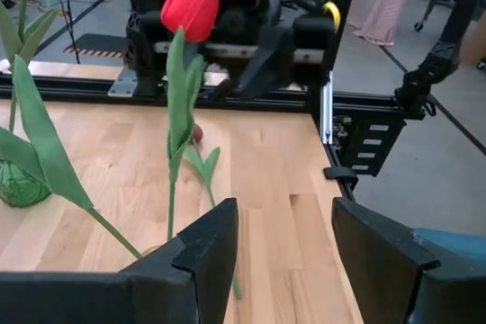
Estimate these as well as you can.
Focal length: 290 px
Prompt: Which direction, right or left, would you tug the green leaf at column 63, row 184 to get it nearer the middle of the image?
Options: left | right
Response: right

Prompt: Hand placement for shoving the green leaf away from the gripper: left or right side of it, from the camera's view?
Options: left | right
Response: right

